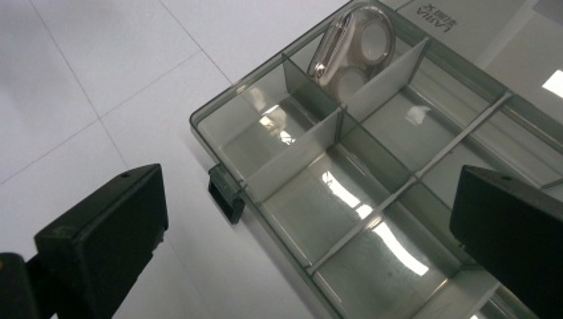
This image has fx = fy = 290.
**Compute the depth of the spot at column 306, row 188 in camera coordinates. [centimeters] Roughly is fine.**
Roughly 17 cm from the viewpoint.

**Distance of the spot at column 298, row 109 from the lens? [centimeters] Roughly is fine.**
19 cm.

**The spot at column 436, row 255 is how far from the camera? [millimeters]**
Approximately 151 mm.

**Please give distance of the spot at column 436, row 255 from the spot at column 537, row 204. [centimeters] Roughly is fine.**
My estimate is 10 cm.

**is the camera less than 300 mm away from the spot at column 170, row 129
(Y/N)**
Y

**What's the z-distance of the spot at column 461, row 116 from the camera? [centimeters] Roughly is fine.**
Close to 18 cm.

